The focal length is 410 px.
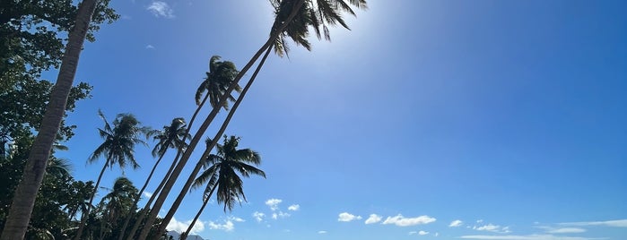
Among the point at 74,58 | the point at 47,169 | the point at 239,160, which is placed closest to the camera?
the point at 74,58

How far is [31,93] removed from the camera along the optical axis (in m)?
14.1

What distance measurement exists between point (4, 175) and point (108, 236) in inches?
1200

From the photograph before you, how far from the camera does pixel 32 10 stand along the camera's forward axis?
13.6m

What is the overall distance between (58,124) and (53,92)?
59cm

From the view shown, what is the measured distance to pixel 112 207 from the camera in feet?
125

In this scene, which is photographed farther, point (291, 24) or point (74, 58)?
point (291, 24)

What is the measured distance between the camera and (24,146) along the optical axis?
15.9 meters

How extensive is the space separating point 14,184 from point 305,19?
43.3 ft

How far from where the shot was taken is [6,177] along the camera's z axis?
15.7 m

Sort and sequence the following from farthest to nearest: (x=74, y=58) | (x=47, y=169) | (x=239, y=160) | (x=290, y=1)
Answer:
1. (x=239, y=160)
2. (x=47, y=169)
3. (x=290, y=1)
4. (x=74, y=58)

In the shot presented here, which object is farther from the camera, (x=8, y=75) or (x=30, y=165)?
(x=8, y=75)

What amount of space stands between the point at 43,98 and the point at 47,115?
9009mm

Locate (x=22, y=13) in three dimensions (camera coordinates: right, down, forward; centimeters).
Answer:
(-975, -357, 1362)

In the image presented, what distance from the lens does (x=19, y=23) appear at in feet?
45.1

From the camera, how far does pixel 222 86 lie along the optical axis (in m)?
23.7

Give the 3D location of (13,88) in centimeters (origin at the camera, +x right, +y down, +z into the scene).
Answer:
(-1011, -107, 1365)

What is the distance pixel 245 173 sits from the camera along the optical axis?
26172 millimetres

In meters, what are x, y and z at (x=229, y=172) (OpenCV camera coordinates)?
(-5.29, 3.29, 25.44)

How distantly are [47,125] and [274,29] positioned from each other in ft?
36.1

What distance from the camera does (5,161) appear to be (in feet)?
51.0

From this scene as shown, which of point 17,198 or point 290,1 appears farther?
point 290,1

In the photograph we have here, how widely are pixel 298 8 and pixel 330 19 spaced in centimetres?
184
